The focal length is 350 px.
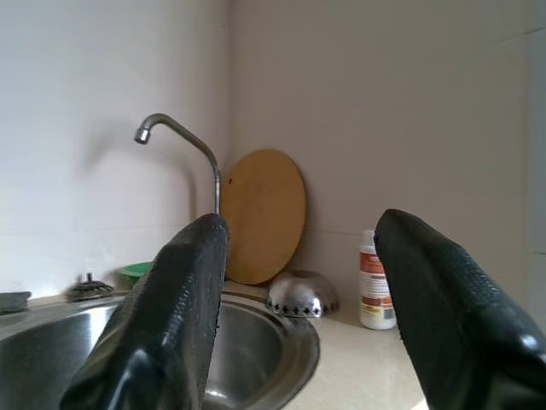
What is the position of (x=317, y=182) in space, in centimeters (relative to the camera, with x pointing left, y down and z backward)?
(-8.3, -3.0, -63.0)

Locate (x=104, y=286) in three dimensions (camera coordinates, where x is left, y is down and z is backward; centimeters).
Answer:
(30.4, 15.9, -61.9)

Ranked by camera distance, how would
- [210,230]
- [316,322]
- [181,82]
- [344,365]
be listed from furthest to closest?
[181,82] → [316,322] → [344,365] → [210,230]

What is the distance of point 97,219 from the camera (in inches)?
25.69

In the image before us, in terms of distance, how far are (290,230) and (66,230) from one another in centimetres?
40.7

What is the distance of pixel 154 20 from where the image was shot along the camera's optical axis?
0.770 meters

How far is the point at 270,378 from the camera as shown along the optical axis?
0.352 metres

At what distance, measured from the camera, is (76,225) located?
62.9cm

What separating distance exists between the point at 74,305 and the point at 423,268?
24.68 inches

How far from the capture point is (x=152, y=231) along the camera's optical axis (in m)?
0.724

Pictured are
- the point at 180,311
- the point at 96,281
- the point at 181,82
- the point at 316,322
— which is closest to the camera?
the point at 180,311

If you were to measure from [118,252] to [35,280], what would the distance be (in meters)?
0.140

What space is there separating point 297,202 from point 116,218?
357 millimetres

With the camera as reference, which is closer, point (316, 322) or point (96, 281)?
point (316, 322)

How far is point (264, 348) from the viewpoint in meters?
0.493

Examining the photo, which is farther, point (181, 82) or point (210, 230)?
point (181, 82)

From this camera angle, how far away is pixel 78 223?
0.631m

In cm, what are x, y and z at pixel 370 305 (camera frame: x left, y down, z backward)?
(-13.2, 14.3, -45.9)

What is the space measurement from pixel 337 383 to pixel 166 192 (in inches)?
21.59

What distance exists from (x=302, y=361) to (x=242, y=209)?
41.7 cm

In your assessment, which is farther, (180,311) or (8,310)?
(8,310)

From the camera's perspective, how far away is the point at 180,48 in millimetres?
799

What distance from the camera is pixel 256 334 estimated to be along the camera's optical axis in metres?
0.523
